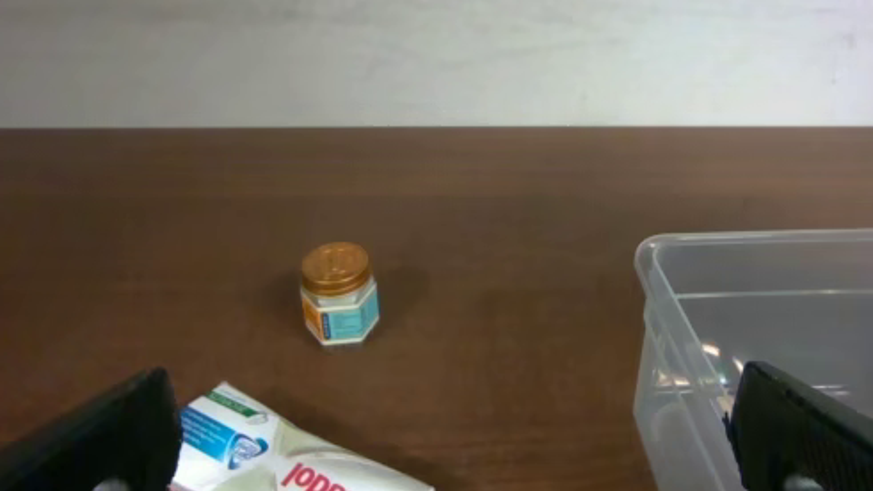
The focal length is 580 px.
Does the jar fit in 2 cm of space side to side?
no
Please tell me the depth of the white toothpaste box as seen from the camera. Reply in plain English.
Approximately 24 cm.
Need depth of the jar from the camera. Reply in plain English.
Looks like 32 cm.
